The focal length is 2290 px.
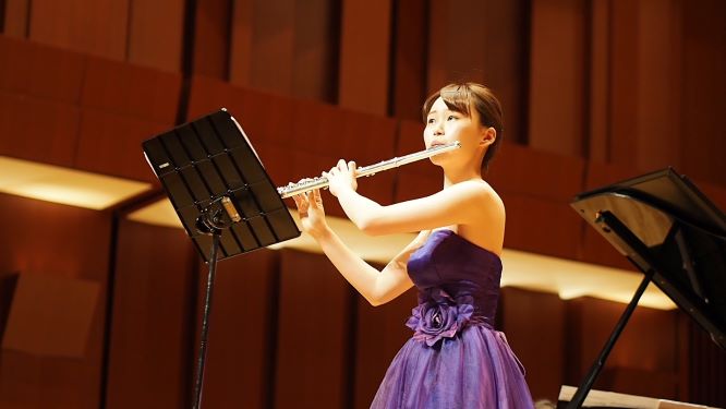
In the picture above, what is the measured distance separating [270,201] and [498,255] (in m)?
0.59

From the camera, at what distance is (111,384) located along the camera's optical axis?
10.3 meters

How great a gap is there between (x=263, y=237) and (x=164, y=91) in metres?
4.31

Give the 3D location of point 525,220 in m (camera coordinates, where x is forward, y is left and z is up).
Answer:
(11.41, -0.81, -0.08)

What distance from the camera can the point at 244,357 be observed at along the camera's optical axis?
11047 millimetres

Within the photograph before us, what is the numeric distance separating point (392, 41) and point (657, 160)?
1.90 meters

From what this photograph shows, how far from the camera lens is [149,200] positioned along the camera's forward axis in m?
10.2

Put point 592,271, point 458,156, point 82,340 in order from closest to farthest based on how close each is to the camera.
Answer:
point 458,156 < point 82,340 < point 592,271

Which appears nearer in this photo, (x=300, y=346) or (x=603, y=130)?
(x=300, y=346)

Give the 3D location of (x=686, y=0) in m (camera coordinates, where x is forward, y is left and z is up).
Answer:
(15.10, -2.13, 1.35)

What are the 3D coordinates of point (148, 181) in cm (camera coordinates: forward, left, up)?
(969, 91, 10)

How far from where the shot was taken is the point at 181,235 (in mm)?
10961

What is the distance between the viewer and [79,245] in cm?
1037

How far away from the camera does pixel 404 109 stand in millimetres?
12695

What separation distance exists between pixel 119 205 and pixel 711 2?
6127 millimetres

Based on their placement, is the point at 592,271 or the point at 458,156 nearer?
the point at 458,156

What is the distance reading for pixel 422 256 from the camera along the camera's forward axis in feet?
18.1

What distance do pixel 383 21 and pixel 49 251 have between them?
2699 mm

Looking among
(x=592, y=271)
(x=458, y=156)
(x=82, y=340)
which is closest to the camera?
(x=458, y=156)

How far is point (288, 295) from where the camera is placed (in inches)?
445

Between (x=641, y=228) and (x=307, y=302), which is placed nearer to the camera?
(x=641, y=228)

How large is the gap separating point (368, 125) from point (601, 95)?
9.80ft

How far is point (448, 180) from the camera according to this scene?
228 inches
